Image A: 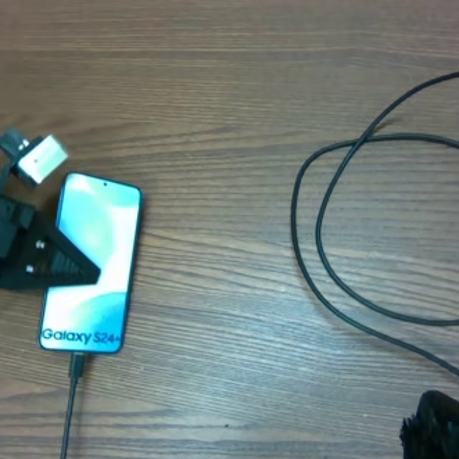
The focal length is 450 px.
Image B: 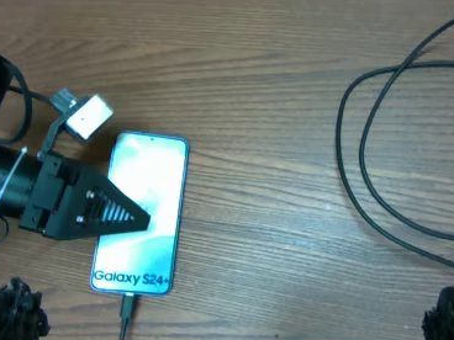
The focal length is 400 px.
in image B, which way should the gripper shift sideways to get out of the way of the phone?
right
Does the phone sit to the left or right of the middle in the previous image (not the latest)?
left
